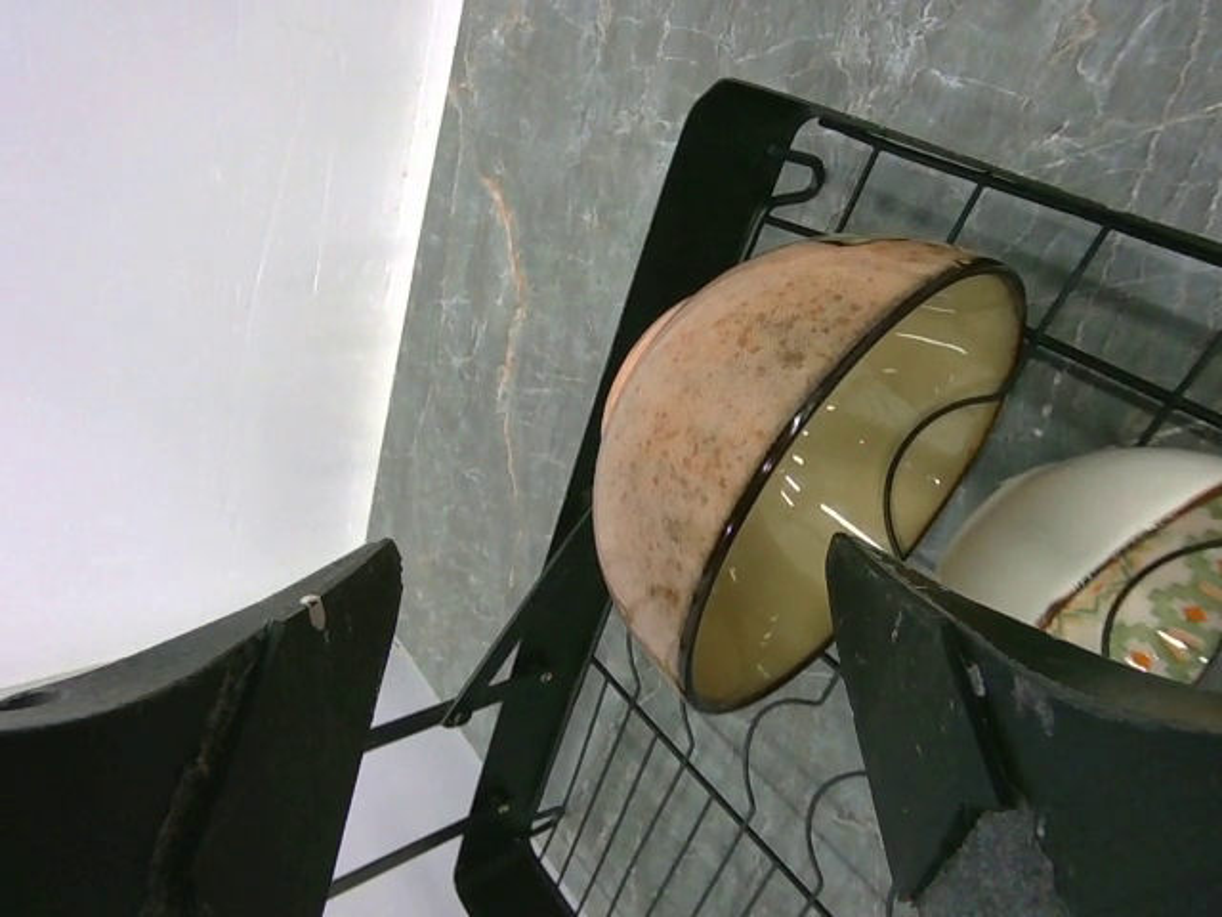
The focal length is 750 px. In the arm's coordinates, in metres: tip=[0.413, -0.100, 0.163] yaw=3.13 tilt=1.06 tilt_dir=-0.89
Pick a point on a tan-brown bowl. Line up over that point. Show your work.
Tan-brown bowl: pixel (804, 383)
Spot straight below the gripper: (646, 547)
Offset right in the picture ~ 0.030 m
Offset up in the picture ~ 0.034 m
Picture right, in the arm's axes = (cos(yaw), sin(yaw)) = (cos(3.13), sin(3.13)) = (-1.000, 0.012)
Picture up, in the arm's axes = (-sin(yaw), cos(yaw)) = (-0.012, -1.000)
Move = offset right * picture right + offset up * picture up = 0.030 * (-1.000, 0.012) + 0.034 * (-0.012, -1.000) = (-0.030, -0.034) m
Goal = tip + move = (0.413, -0.100) + (-0.030, -0.034) = (0.383, -0.134) m
Distance to move = sqrt((-0.030)**2 + (-0.034)**2) = 0.045 m
Lined up before the move (within 0.02 m)? 0.045 >= 0.02, so no
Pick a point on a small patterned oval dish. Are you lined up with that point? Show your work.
Small patterned oval dish: pixel (1096, 549)
Spot straight below the gripper: (646, 547)
Offset right in the picture ~ 0.066 m
Offset up in the picture ~ 0.002 m
Picture right, in the arm's axes = (cos(yaw), sin(yaw)) = (cos(3.13), sin(3.13)) = (-1.000, 0.012)
Picture up, in the arm's axes = (-sin(yaw), cos(yaw)) = (-0.012, -1.000)
Move = offset right * picture right + offset up * picture up = 0.066 * (-1.000, 0.012) + 0.002 * (-0.012, -1.000) = (-0.066, -0.001) m
Goal = tip + move = (0.413, -0.100) + (-0.066, -0.001) = (0.347, -0.101) m
Distance to move = sqrt((-0.066)**2 + (-0.001)**2) = 0.066 m
Lined up (within 0.02 m)? 0.066 >= 0.02, so no
